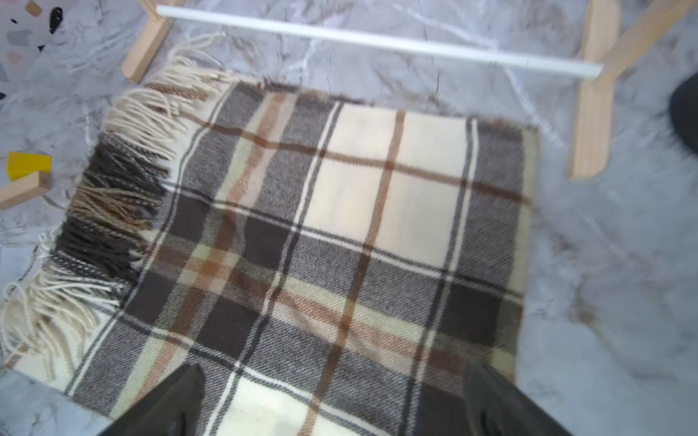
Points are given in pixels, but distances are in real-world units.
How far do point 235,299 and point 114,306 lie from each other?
12.7 centimetres

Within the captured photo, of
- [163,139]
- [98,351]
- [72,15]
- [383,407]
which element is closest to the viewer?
[383,407]

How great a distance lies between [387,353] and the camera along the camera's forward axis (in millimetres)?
240

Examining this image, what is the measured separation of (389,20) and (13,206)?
0.575 meters

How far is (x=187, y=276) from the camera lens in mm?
274

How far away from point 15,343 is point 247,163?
0.922 feet

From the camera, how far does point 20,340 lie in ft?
0.852

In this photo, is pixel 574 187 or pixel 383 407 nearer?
pixel 383 407

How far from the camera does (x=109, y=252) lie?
0.284m

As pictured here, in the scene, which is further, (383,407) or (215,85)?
(215,85)

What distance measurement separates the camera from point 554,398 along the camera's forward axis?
0.817 feet

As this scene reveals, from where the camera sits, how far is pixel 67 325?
0.268 m

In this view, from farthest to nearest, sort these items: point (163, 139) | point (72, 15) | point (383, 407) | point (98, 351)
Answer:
point (72, 15) > point (163, 139) > point (98, 351) > point (383, 407)

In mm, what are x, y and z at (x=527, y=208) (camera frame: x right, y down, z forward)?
(161, -8, 262)

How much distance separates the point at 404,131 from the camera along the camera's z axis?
0.959 feet

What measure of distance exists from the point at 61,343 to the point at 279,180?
0.263 m

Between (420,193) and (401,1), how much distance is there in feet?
0.915

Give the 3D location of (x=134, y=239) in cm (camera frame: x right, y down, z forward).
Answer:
(-23.1, 2.1, 28.8)

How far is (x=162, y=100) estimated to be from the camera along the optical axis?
0.327 m

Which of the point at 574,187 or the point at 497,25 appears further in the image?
the point at 497,25

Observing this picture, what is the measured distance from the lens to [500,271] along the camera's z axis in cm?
24.7

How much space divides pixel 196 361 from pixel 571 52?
50.9cm

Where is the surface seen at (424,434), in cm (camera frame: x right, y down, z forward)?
(5.7, 15.3, 21.5)
